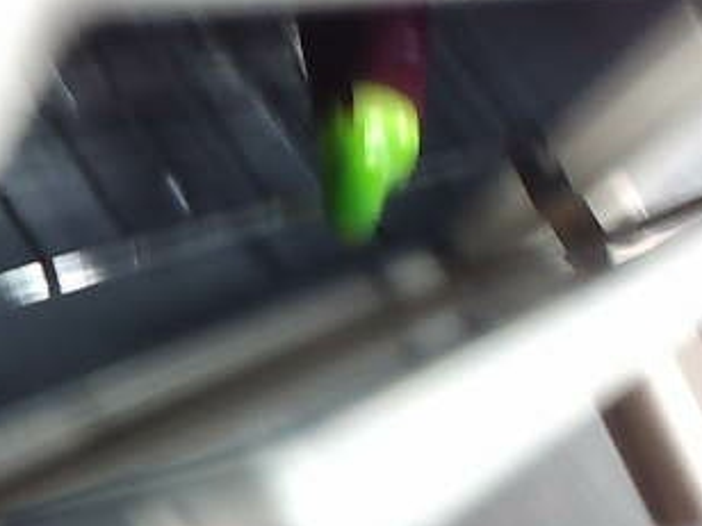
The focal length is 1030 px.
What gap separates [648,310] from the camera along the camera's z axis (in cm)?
13.3

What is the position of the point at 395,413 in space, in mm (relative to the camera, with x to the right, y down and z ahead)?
(4, 13, 92)

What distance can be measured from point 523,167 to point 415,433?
0.29 meters

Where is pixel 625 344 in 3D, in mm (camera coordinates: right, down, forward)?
(32, 10, 126)

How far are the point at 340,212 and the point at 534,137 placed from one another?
132 mm

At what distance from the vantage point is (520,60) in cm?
34.6

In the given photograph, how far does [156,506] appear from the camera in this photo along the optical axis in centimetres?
9.4

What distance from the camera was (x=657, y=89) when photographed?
0.34 meters

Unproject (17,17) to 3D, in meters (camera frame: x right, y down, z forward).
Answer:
(-0.025, -0.019, 0.078)

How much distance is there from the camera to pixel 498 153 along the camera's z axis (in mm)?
373

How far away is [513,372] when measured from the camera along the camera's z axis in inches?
4.21

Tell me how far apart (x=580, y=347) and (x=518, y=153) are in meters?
0.26

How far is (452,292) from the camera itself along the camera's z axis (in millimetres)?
394

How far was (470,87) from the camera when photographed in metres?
0.35

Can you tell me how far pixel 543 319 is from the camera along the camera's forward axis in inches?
4.79

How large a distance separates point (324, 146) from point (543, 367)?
0.15m

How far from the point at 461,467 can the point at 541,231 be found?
11.67 inches
